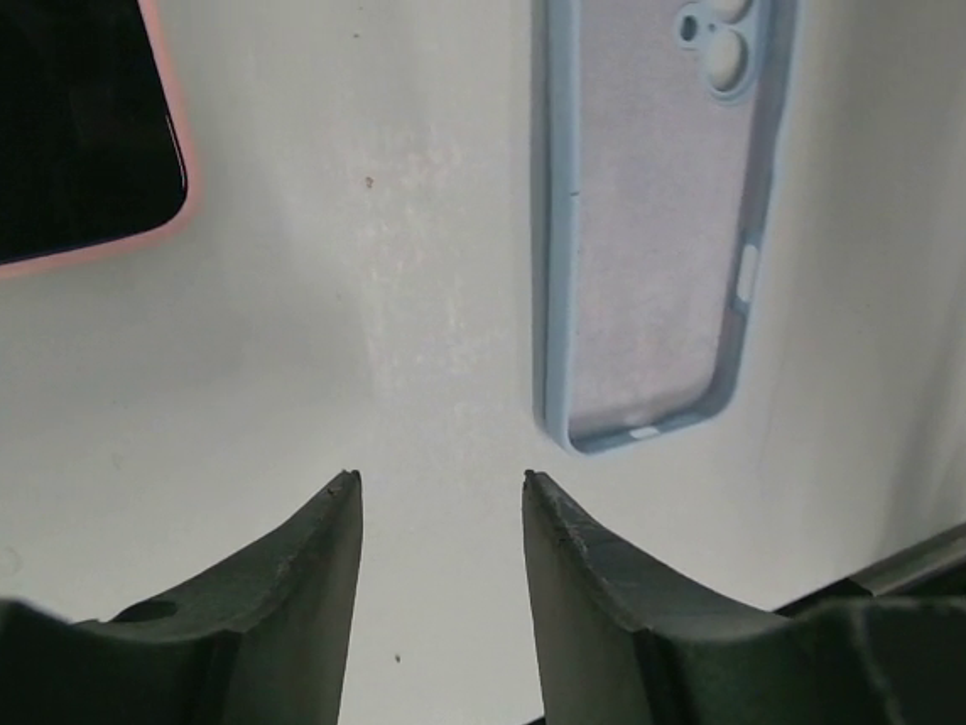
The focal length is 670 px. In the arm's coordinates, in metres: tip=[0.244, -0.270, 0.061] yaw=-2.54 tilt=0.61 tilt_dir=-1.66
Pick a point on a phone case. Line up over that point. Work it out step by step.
Phone case: at (171, 223)
Where the gripper would land: (368, 396)
Offset right in the image ≈ -0.045 m
Offset up in the image ≈ 0.054 m
Image right, in the arm's axes = (cos(yaw), sin(yaw)) = (cos(-2.54), sin(-2.54)) = (-0.824, -0.566)
Image up, in the arm's axes = (-sin(yaw), cos(yaw)) = (0.566, -0.824)
Move = offset right * image right + offset up * image up = -0.045 * (-0.824, -0.566) + 0.054 * (0.566, -0.824) = (0.068, -0.019) m
Goal = tip + move = (0.244, -0.270) + (0.068, -0.019) = (0.312, -0.289) m
Length of the move = sqrt(0.068^2 + (-0.019)^2) = 0.071 m
Lined up before moving (within 0.02 m)? 0.071 >= 0.02, so no
